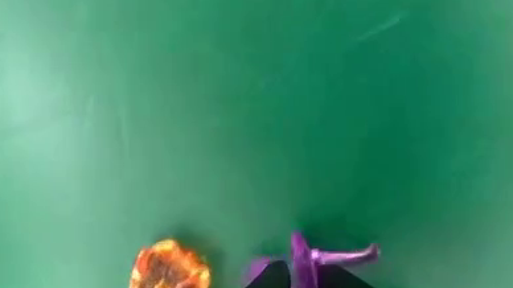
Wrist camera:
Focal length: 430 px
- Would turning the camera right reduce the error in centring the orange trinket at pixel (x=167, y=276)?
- No
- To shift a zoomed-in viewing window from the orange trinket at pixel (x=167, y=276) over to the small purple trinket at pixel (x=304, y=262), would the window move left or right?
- Right
